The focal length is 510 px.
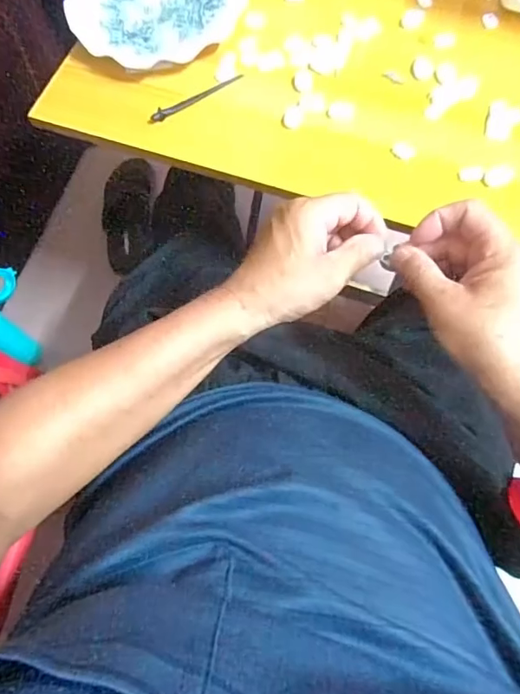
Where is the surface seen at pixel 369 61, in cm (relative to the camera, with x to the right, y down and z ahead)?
(10.9, -28.4, 49.4)

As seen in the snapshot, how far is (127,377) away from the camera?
32.6 cm

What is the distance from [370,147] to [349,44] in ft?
0.42

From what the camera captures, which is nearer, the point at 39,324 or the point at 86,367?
the point at 86,367

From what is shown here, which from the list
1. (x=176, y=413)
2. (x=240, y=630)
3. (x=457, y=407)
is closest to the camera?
(x=240, y=630)

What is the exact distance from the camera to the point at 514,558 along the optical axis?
42.2 centimetres

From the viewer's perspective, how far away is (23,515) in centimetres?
32.4

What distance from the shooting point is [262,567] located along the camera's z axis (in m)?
0.25

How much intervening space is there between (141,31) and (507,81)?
36.7cm

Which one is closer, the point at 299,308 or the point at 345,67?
the point at 299,308

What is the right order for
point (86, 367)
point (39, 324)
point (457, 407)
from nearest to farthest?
point (86, 367) < point (457, 407) < point (39, 324)

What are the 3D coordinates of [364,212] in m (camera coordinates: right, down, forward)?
(0.077, -0.099, 0.371)

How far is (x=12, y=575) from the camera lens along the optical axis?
0.36 meters

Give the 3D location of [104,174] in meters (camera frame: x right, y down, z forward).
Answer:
(-0.293, -0.325, 0.922)

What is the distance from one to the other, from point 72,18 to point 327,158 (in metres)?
0.31

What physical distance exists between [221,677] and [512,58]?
57.4cm

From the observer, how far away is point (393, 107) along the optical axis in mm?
474

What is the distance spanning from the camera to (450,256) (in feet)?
1.20

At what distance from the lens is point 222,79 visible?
0.49 m

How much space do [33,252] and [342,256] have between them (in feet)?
2.52

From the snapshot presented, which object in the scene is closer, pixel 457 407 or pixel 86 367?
pixel 86 367

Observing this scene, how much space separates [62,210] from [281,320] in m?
0.75

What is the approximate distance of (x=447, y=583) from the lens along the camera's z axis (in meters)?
0.28
